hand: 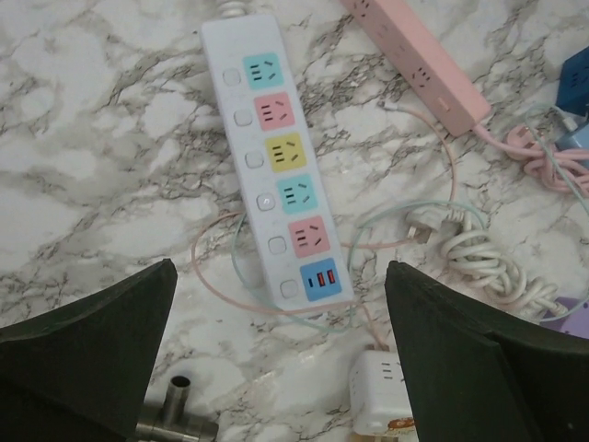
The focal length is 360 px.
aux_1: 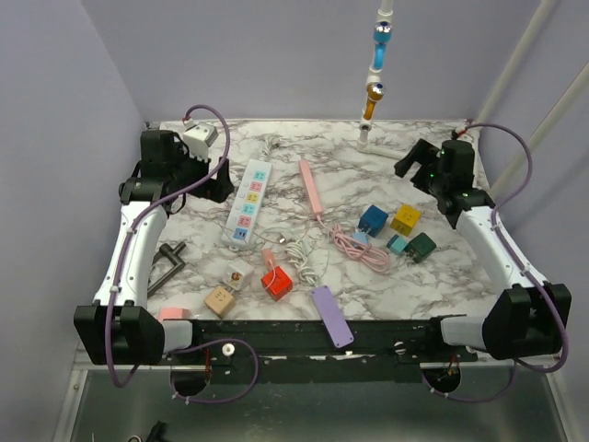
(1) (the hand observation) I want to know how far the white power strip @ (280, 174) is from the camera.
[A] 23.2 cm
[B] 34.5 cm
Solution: B
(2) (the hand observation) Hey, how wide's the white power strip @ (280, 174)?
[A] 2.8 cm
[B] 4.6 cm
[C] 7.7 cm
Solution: C
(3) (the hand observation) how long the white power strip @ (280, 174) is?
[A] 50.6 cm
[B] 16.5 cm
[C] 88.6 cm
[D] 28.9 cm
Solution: D
